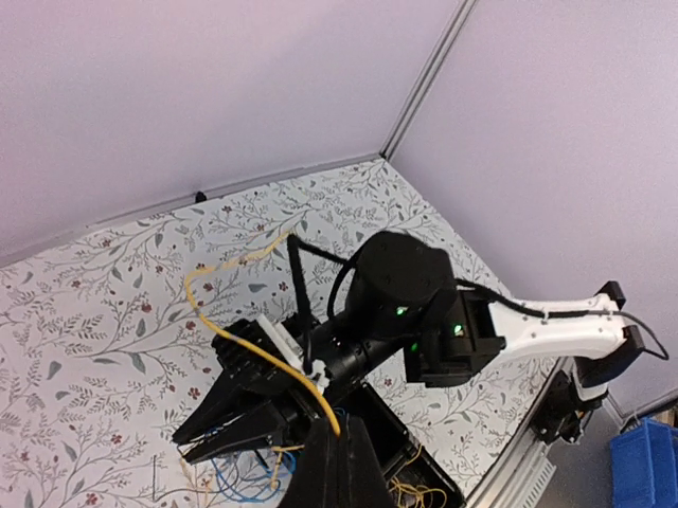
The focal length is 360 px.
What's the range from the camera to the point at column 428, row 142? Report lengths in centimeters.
About 92.9cm.

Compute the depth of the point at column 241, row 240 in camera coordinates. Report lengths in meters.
About 0.635m.

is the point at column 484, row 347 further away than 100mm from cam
Yes.

